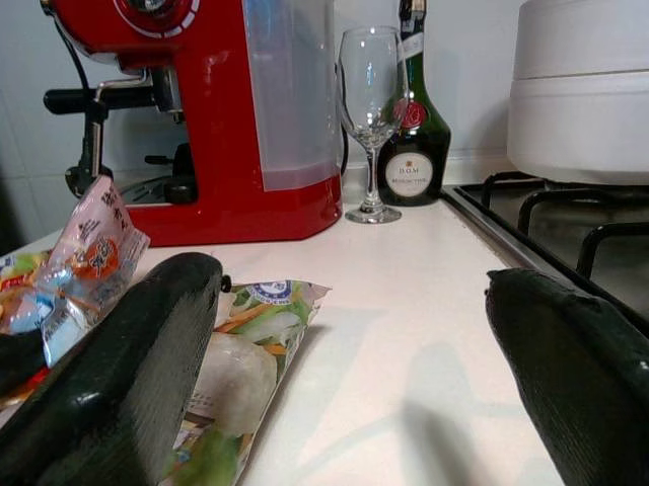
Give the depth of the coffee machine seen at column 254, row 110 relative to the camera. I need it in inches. ~14.6 inches.
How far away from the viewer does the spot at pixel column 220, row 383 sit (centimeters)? ~15.0 centimeters.
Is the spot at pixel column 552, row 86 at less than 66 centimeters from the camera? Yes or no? Yes.
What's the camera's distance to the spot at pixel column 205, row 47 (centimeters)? ~35.2 centimeters.
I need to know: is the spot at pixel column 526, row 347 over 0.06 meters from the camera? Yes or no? Yes.
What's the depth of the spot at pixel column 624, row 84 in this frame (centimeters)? ~33.7 centimeters.
